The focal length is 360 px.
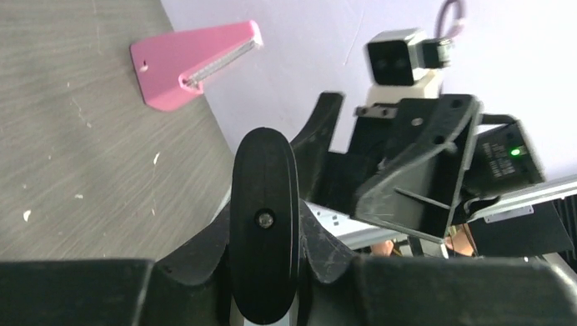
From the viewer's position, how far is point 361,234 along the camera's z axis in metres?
0.888

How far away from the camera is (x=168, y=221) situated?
1.703 feet

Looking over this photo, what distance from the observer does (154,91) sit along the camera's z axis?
1.805ft

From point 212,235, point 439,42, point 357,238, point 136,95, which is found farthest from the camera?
point 357,238

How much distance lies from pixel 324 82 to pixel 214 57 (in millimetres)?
309

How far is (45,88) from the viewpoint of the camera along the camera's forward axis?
14.85 inches

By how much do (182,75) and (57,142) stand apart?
0.223m

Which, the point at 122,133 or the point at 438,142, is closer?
the point at 438,142

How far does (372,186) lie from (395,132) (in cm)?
9.1

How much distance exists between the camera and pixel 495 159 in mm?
301

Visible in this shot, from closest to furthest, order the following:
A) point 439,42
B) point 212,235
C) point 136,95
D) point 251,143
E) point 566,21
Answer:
point 251,143 < point 212,235 < point 439,42 < point 136,95 < point 566,21

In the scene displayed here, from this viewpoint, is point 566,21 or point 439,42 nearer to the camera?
point 439,42

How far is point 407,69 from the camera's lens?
292mm

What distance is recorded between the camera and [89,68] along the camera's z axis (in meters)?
0.456

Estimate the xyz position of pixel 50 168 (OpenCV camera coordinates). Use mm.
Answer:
(-243, 5, 354)

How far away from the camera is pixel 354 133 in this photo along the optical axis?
12.50 inches

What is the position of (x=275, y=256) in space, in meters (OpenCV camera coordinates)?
(-0.003, 0.019, 0.075)

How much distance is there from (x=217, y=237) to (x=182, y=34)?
0.517 metres

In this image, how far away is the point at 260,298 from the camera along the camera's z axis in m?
0.077

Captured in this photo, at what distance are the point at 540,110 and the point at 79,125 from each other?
0.855 meters

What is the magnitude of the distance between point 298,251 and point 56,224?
13.93 inches

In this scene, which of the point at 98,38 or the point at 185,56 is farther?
the point at 185,56

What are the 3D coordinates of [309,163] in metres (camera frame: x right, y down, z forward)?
(0.017, 0.000, 0.295)
